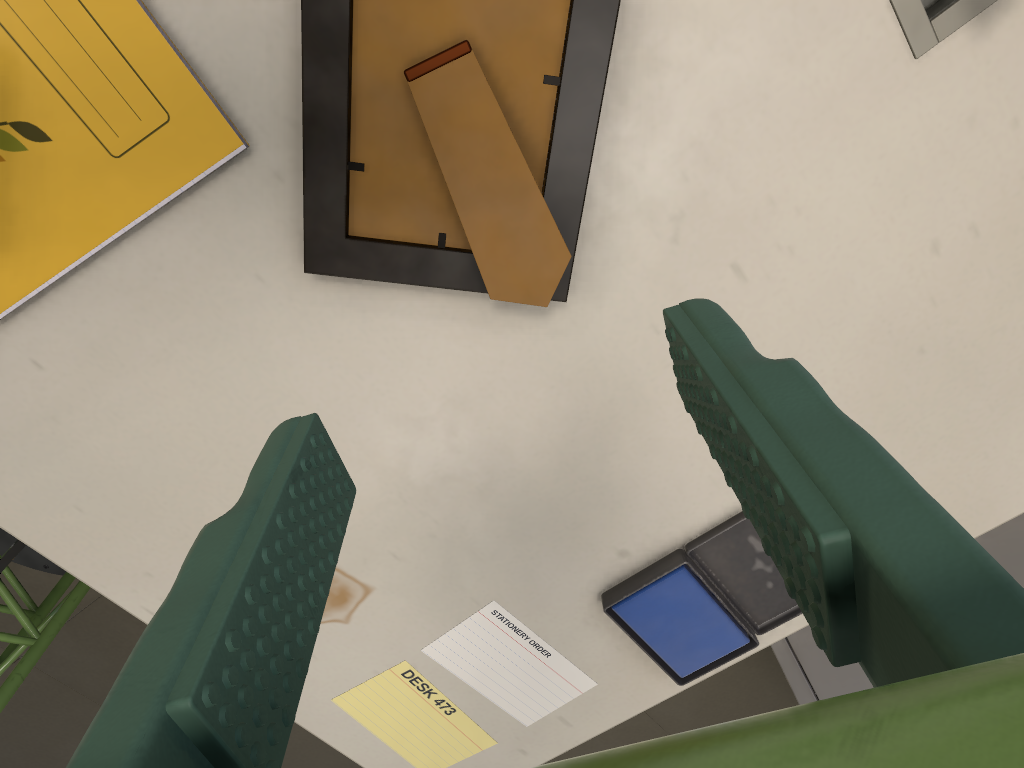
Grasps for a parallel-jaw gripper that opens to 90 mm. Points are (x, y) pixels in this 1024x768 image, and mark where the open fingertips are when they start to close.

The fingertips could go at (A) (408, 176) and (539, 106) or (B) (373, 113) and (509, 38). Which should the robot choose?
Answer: A

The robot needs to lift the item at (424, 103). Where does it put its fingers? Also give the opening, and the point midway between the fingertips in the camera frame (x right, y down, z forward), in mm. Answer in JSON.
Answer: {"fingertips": [[435, 211], [552, 159]], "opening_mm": 65, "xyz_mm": [-10, -101, 336]}

